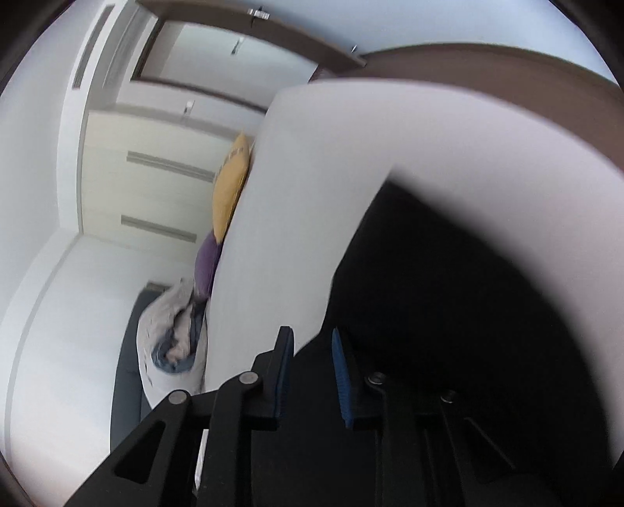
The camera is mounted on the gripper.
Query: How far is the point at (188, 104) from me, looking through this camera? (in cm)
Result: about 215 centimetres
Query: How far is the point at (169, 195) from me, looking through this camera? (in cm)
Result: about 235 centimetres
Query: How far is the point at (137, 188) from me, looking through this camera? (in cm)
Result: about 214 centimetres
